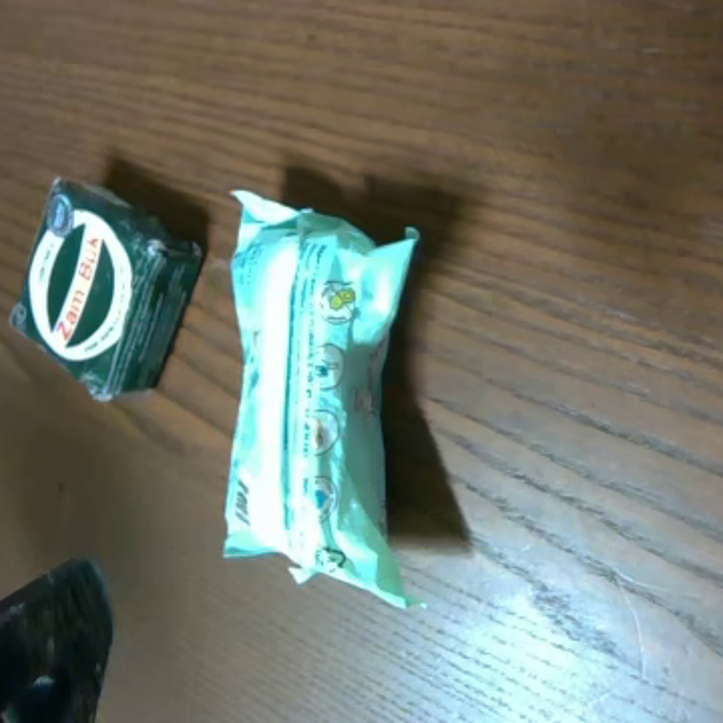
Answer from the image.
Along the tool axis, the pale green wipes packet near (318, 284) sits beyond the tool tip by 93mm.
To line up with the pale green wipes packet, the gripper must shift left.
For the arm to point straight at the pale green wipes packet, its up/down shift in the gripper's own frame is 17mm up.
